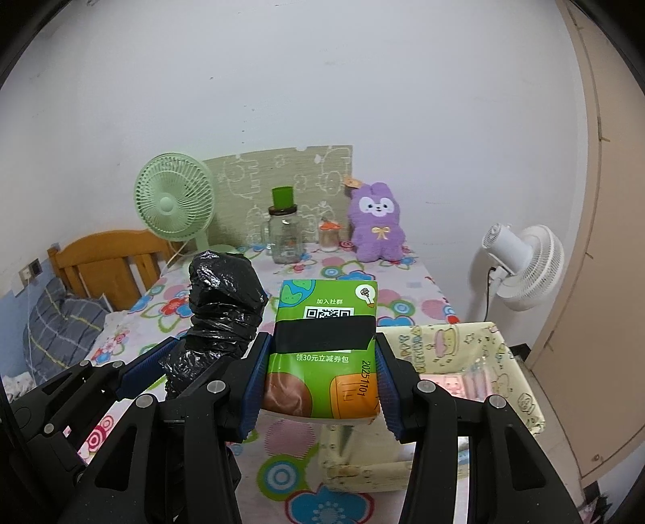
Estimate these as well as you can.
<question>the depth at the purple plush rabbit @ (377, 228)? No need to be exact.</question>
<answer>0.58 metres</answer>
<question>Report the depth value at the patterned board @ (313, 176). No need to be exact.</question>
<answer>0.65 metres</answer>
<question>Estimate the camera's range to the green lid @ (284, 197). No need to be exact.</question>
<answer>0.55 metres</answer>
